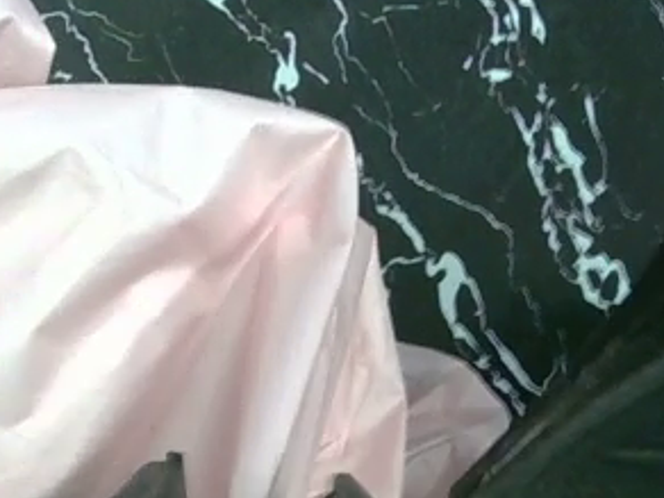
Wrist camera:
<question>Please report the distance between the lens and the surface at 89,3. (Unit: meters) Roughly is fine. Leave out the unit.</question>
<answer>0.31</answer>
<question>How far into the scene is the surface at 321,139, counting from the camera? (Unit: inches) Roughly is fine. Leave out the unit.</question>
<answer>8</answer>
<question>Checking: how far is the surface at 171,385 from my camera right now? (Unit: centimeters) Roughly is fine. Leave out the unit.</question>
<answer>19</answer>
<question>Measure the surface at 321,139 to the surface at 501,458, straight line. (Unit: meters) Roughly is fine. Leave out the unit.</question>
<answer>0.08</answer>
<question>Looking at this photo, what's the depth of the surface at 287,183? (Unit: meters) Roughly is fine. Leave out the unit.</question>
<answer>0.20</answer>
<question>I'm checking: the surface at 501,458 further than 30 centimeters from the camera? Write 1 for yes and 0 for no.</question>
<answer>0</answer>
